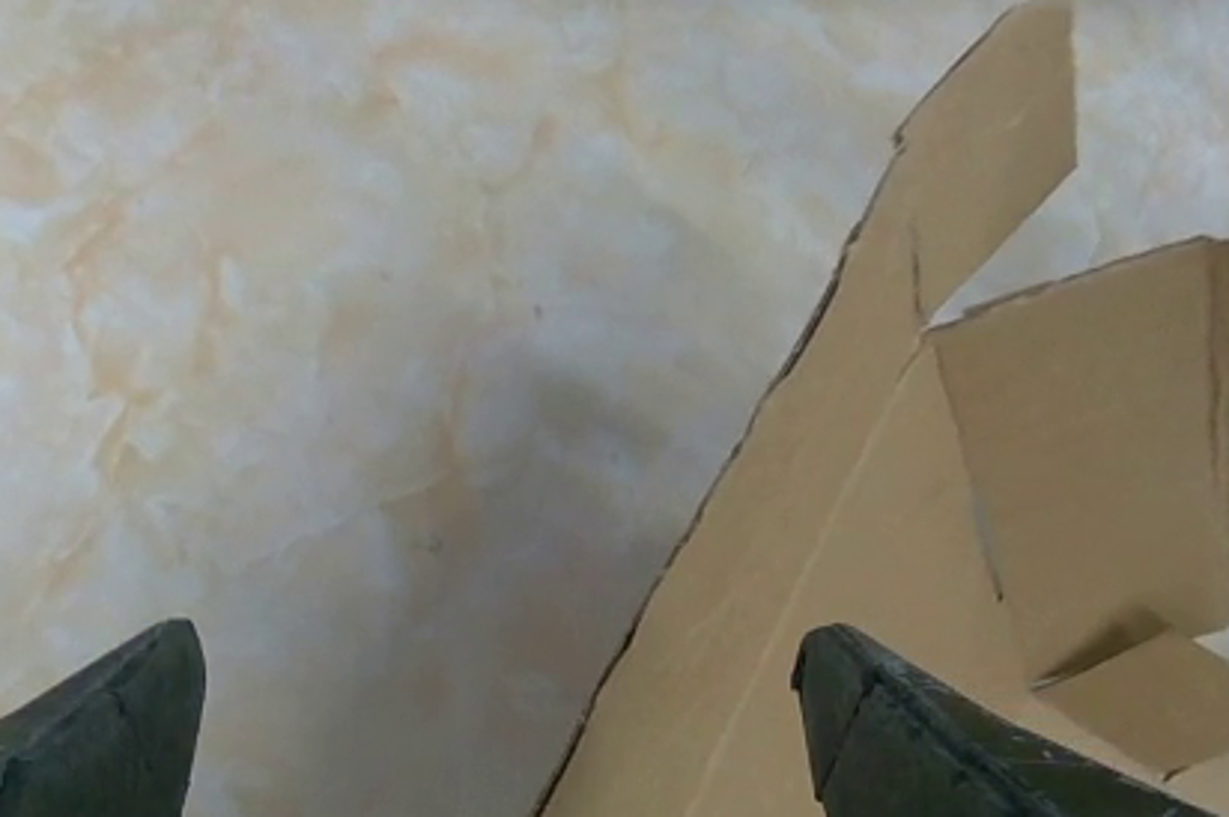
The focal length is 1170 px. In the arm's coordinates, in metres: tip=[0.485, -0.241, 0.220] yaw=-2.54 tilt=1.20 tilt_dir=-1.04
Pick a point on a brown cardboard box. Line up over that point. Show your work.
Brown cardboard box: pixel (1158, 448)
Where the gripper would land: (406, 788)
Gap right in the image ≈ 0.180 m
Gap up in the image ≈ 0.078 m
Image right, in the arm's axes = (cos(yaw), sin(yaw)) = (cos(-2.54), sin(-2.54)) = (-0.824, -0.566)
Image up, in the arm's axes = (-sin(yaw), cos(yaw)) = (0.566, -0.824)
Move = gap right × image right + gap up × image up = 0.180 × (-0.824, -0.566) + 0.078 × (0.566, -0.824) = (-0.104, -0.166) m
New position = tip + move = (0.485, -0.241) + (-0.104, -0.166) = (0.381, -0.407) m
Distance to move = √((-0.104)² + (-0.166)²) = 0.196 m
Lined up before the move (within 0.02 m)? 0.196 ≥ 0.02, so no
